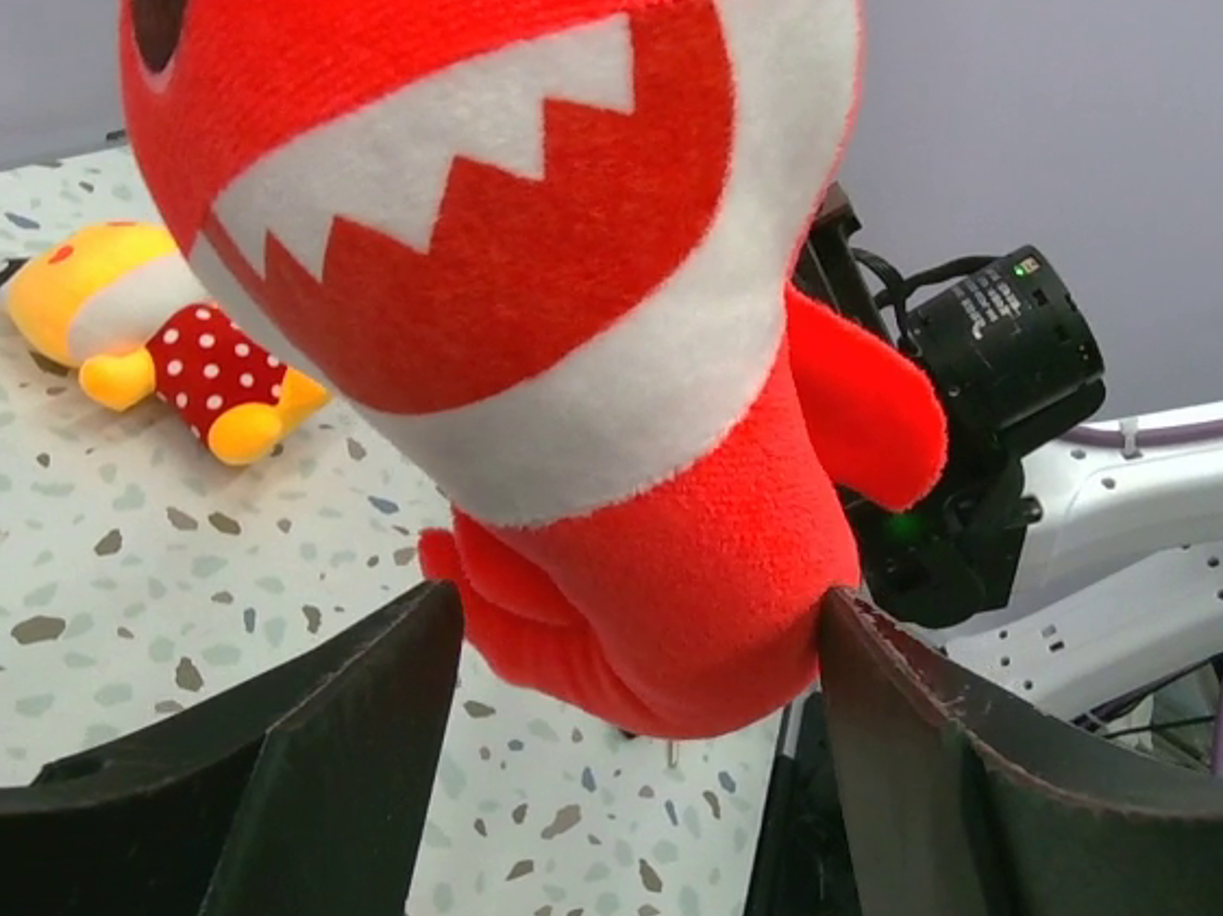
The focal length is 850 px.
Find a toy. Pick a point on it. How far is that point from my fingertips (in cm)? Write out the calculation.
Where the fingertips would meet: pixel (637, 604), depth ≈ 14.8 cm
Toy: pixel (112, 305), depth ≈ 48.9 cm
Ahead = object depth − fingertip depth = 48.9 − 14.8 = 34.1 cm
Right of the fingertips ≈ -32.5 cm
Down from the fingertips ≈ -11.6 cm
Straight-line distance = √(ahead² + right² + down²) = √(34.1² + (-32.5)² + (-11.6)²) = 48.5 cm
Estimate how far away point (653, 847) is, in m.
0.50
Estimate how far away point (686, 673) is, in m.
0.14
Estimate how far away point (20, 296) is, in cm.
48.9
